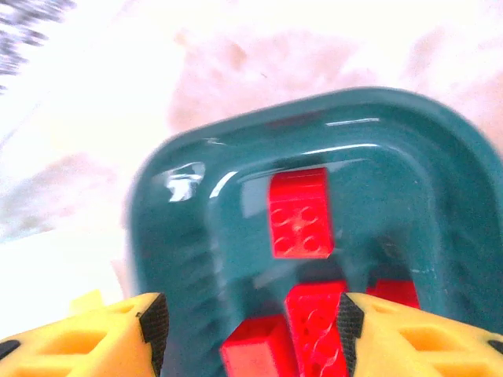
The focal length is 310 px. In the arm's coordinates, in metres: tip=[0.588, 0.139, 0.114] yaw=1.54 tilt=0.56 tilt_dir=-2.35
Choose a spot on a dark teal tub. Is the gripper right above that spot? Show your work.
Dark teal tub: pixel (173, 250)
Where the gripper would land: (313, 247)
Error right in the picture ≈ -0.082 m
Error up in the picture ≈ -0.008 m
Picture right, in the arm's axes = (cos(yaw), sin(yaw)) = (cos(1.54), sin(1.54)) = (0.031, 1.000)
Picture up, in the arm's axes = (-sin(yaw), cos(yaw)) = (-1.000, 0.031)
Move = error right * picture right + error up * picture up = -0.082 * (0.031, 1.000) + (-0.008) * (-1.000, 0.031) = (0.005, -0.082) m
Target = tip + move = (0.588, 0.139) + (0.005, -0.082) = (0.593, 0.057) m
Length of the move = sqrt(0.005^2 + (-0.082)^2) = 0.082 m
Lined up (within 0.02 m)? 0.082 >= 0.02, so no
